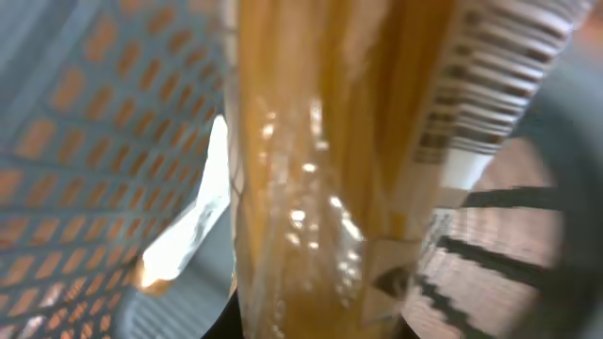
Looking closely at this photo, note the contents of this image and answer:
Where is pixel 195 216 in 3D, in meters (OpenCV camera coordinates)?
(-0.119, 0.050, 0.337)

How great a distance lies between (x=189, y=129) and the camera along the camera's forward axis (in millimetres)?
304

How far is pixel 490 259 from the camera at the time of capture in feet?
1.177

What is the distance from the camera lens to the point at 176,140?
0.972 ft

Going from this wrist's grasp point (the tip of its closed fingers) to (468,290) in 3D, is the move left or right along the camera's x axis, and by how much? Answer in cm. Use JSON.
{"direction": "right", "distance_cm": 19.7}

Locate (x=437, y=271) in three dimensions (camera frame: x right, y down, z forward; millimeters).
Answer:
(162, 122, 367)

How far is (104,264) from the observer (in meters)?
0.298

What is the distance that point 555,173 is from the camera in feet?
1.165

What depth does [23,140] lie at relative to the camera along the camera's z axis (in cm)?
18.3

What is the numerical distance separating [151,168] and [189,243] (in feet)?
0.312

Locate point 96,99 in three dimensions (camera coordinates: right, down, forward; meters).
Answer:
(-0.142, -0.049, 0.208)

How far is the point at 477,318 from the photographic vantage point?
1.163 feet

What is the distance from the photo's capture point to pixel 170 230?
353 mm

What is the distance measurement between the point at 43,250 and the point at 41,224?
27 millimetres

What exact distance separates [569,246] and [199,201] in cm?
42.4

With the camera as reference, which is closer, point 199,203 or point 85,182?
point 85,182

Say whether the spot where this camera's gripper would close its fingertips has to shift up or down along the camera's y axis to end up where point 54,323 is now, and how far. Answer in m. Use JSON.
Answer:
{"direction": "down", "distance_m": 0.108}

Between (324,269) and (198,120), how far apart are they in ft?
0.917

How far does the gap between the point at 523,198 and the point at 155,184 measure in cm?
41.2

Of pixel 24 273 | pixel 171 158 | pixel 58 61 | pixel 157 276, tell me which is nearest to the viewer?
pixel 58 61

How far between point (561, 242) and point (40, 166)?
0.500 metres

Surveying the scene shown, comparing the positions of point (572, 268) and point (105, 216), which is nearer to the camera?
point (105, 216)

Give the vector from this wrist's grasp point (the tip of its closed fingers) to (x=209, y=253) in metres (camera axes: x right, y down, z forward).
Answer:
(-0.116, 0.070, 0.285)

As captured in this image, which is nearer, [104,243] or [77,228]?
[77,228]

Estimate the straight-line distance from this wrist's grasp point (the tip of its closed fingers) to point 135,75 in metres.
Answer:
0.206

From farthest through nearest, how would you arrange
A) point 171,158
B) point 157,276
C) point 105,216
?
1. point 157,276
2. point 171,158
3. point 105,216

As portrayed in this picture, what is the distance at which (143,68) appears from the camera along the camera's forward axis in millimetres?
226
